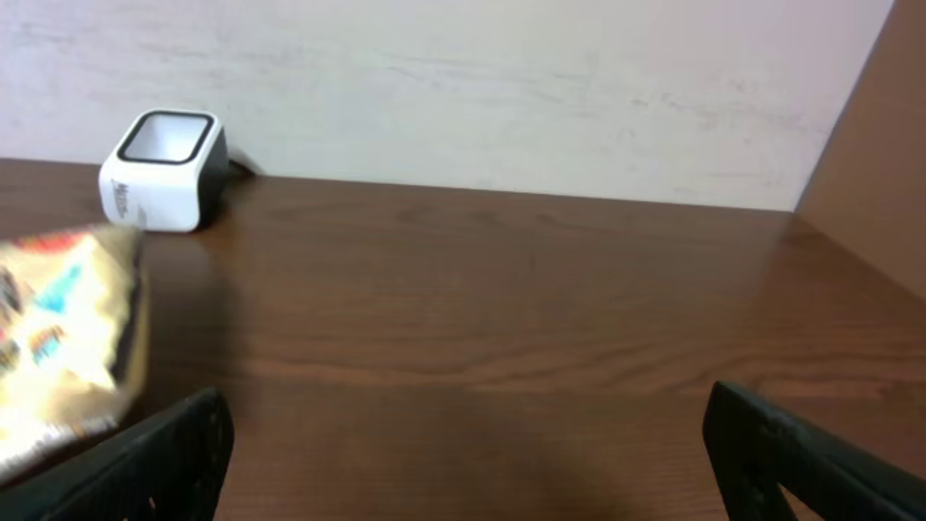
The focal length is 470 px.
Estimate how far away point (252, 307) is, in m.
0.374
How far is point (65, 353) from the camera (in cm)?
20.9
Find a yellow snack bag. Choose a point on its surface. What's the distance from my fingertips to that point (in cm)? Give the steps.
Where the fingertips would meet: at (457, 431), depth ≈ 9.5 cm
Yellow snack bag: at (73, 281), depth ≈ 22.1 cm
Ahead = object depth - fingertip depth = 22.1 - 9.5 = 12.6 cm
Right of the fingertips ≈ -18.3 cm
Down from the fingertips ≈ -2.4 cm
Total distance = √(ahead² + right² + down²) = √(12.6² + (-18.3)² + (-2.4)²) = 22.3 cm
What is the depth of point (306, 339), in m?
0.349
